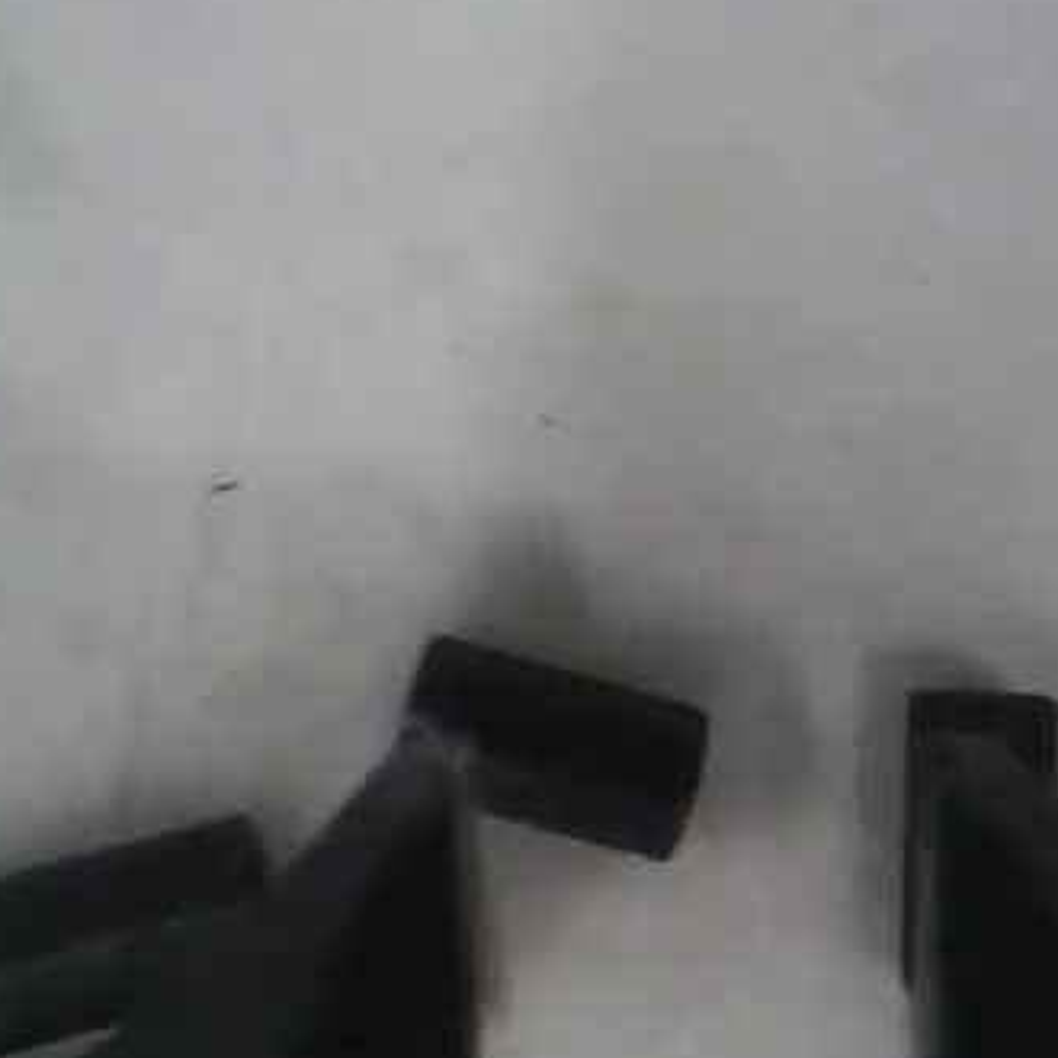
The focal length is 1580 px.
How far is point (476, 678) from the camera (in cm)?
17.8
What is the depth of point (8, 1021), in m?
0.166
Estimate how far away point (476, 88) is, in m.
0.207
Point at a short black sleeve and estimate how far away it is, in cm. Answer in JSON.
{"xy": [562, 751], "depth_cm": 17.4}
